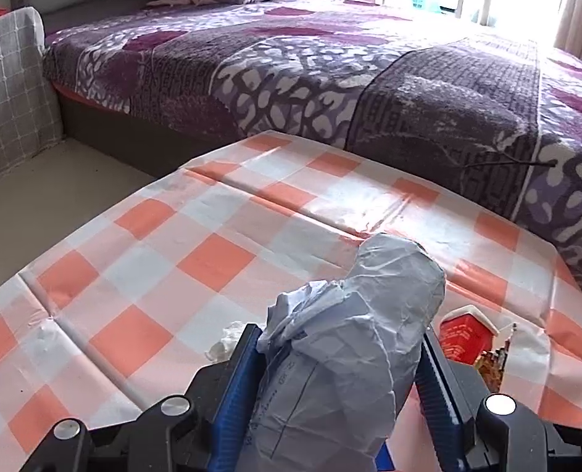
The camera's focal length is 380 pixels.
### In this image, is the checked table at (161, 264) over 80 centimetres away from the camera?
no

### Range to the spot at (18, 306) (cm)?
30.5

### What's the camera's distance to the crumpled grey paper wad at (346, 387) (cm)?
8.2

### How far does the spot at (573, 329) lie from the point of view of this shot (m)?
0.297

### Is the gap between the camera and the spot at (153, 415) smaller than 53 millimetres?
no

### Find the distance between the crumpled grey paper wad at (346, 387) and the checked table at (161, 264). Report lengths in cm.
30.7

